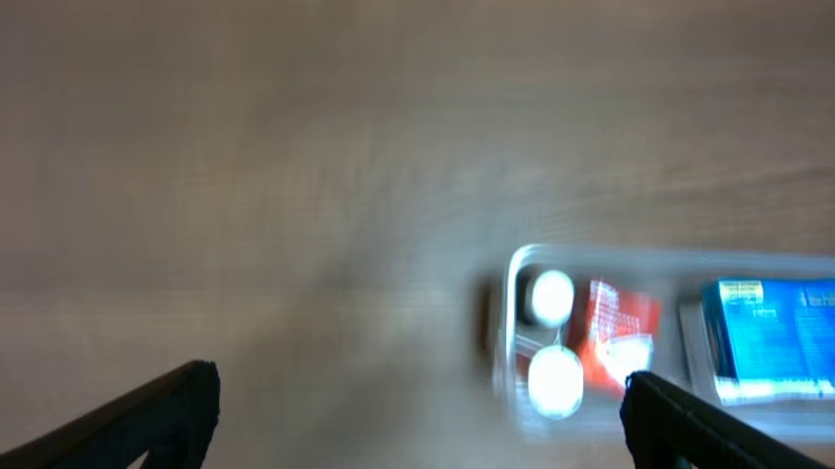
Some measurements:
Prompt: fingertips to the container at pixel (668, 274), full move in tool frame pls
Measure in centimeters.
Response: Measured from the fingertips in the gripper's frame, the container at pixel (668, 274) lies 24.8cm to the right, 14.6cm down and 28.9cm forward.

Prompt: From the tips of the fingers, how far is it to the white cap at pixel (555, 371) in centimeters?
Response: The fingertips are 19.3cm from the white cap at pixel (555, 371).

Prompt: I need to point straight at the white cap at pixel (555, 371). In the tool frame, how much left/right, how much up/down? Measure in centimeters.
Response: The sideways and vertical offset from the gripper's axis to the white cap at pixel (555, 371) is 8.4cm to the right and 11.8cm down.

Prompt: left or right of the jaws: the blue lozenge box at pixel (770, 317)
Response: Confirmed: right.

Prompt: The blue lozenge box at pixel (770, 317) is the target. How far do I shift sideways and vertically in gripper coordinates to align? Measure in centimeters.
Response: Aligning the claw with the blue lozenge box at pixel (770, 317) in the end effector's frame takes 28.9cm to the right and 14.0cm down.

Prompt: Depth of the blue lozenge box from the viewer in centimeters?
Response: Roughly 34.5cm from the viewpoint.

